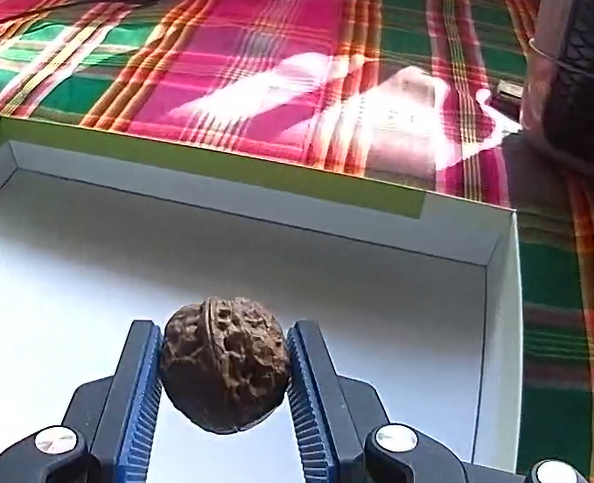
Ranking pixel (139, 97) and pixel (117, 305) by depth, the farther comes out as pixel (139, 97).
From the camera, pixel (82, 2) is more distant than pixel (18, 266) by 16.0 cm.
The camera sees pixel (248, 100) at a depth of 30.2 cm.
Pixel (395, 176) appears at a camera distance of 26.4 cm.
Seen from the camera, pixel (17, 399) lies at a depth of 17.5 cm.
